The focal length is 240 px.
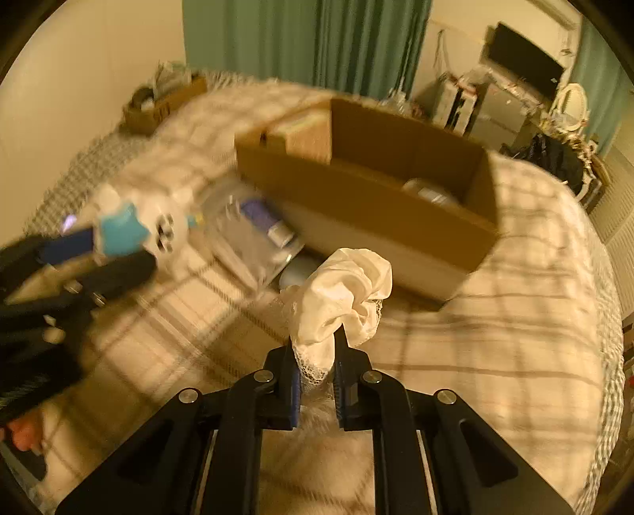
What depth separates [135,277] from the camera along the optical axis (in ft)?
0.305

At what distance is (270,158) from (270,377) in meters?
0.152

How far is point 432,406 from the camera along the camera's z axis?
6.4 centimetres

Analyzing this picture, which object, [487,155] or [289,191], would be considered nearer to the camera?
[289,191]

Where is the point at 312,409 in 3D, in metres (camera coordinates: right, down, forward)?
(-0.002, 0.088, 0.131)

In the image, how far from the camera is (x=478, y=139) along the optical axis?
143.4 centimetres

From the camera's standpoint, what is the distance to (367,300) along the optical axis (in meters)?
0.119

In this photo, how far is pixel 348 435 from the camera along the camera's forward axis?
11.0 cm

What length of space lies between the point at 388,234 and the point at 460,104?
6.221 feet

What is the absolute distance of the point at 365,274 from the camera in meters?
0.120

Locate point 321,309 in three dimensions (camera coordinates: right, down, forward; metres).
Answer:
(0.002, 0.017, 0.095)

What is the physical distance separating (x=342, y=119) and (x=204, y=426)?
0.346 m

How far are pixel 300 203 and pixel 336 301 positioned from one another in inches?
4.20

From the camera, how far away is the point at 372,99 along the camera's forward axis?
74.07 inches

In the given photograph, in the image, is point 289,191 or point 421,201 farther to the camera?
point 289,191

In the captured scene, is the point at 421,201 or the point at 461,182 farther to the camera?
the point at 461,182

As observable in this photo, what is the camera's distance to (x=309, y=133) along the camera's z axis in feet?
0.710

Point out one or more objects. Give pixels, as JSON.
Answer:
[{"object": "crumpled white lace cloth", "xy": [345, 293]}]
